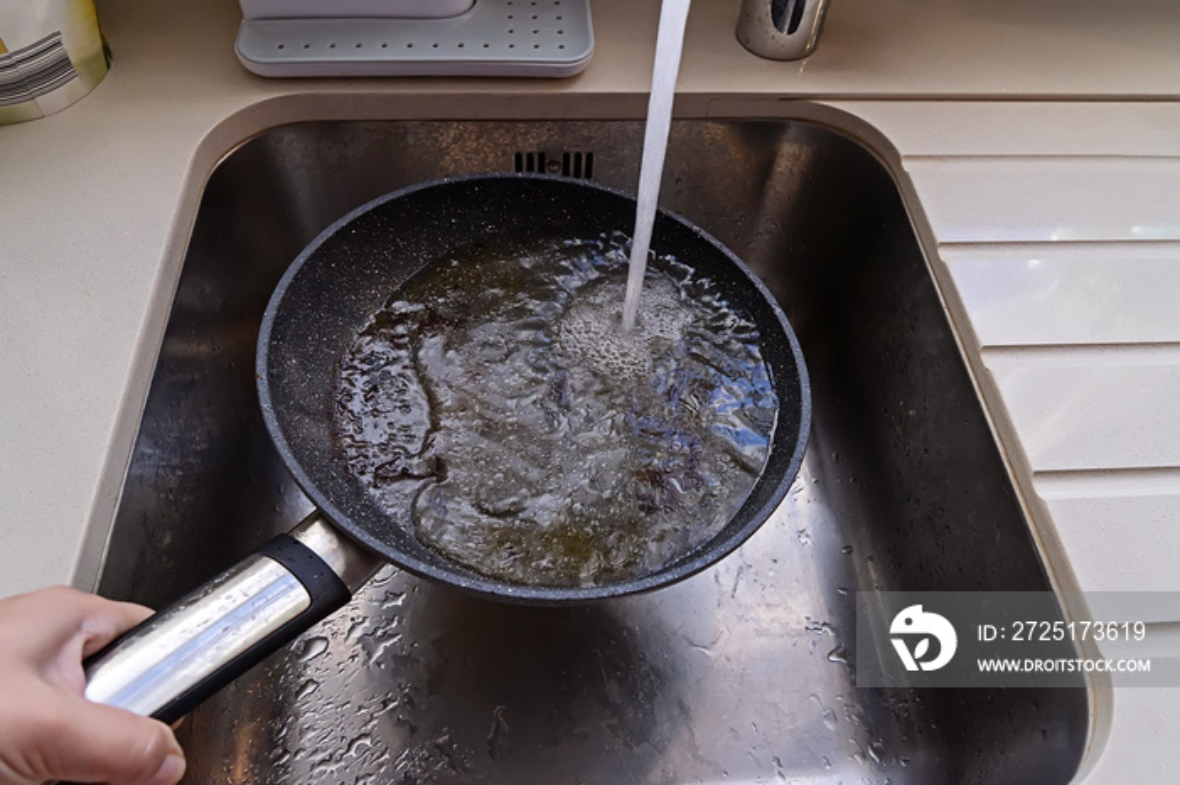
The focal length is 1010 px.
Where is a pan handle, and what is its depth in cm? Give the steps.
Position in the image: (230, 624)
Opposite edges: (95, 701), (358, 546)
Span in the image = √((358 - 95)² + (701 - 546)²) = 305 px
Real span ≈ 11.4 cm
Distance = focal length × real span / span in the image = 1010 × 11.4 / 305 = 37.8 cm
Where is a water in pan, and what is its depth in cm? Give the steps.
Position in the image: (558, 411)
Opposite edges: (339, 391), (771, 432)
Span in the image = √((771 - 339)² + (432 - 391)²) = 434 px
Real span ≈ 22.1 cm
Distance = focal length × real span / span in the image = 1010 × 22.1 / 434 = 51.4 cm
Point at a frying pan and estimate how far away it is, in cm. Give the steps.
Position in the image: (324, 477)
Opposite edges: (86, 674), (688, 224)
Span in the image = √((688 - 86)² + (674 - 224)²) = 752 px
Real span ≈ 35.7 cm
Distance = focal length × real span / span in the image = 1010 × 35.7 / 752 = 47.9 cm
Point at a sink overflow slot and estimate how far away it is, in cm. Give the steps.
Position in the image: (555, 165)
Opposite edges: (514, 160), (592, 165)
Span in the image = √((592 - 514)² + (165 - 160)²) = 78 px
Real span ≈ 4.9 cm
Distance = focal length × real span / span in the image = 1010 × 4.9 / 78 = 63.4 cm
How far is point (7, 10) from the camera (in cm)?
49.5
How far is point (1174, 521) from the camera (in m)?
0.452
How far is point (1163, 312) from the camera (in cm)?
53.0
